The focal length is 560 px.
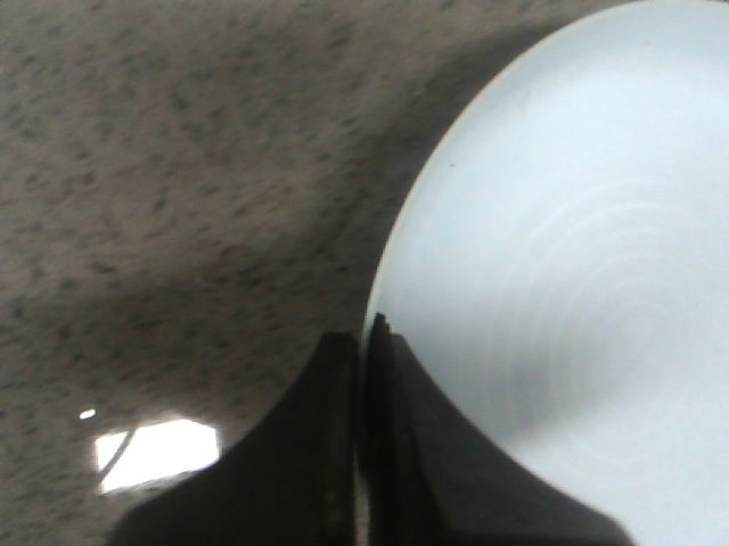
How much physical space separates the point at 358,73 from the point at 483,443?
0.120 meters

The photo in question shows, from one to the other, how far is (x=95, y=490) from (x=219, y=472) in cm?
11.1

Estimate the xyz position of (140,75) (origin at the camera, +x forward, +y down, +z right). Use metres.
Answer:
(0.158, -0.049, -0.063)

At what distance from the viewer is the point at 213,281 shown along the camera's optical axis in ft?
0.520

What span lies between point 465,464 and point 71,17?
6.19 inches

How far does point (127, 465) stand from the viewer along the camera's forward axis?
15.4cm

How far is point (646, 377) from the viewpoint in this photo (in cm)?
15.7

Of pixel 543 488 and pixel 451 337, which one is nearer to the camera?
pixel 543 488

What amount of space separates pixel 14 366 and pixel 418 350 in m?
0.108

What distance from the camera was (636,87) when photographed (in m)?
0.147

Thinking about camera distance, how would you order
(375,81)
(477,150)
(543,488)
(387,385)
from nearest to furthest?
1. (543,488)
2. (387,385)
3. (477,150)
4. (375,81)

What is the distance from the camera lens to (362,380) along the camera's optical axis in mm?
109

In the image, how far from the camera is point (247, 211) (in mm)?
161

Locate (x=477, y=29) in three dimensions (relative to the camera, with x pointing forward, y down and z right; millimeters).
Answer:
(171, -67, 34)

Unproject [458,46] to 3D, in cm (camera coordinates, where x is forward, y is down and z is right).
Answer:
(17.0, -6.1, 2.8)

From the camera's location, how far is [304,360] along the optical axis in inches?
6.34

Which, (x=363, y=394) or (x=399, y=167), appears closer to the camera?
(x=363, y=394)

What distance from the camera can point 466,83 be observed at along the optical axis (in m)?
0.170

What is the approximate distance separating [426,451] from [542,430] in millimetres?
89

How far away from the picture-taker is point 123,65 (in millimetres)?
158

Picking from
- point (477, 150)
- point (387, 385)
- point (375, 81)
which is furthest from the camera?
point (375, 81)

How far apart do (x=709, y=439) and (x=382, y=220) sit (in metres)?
0.114
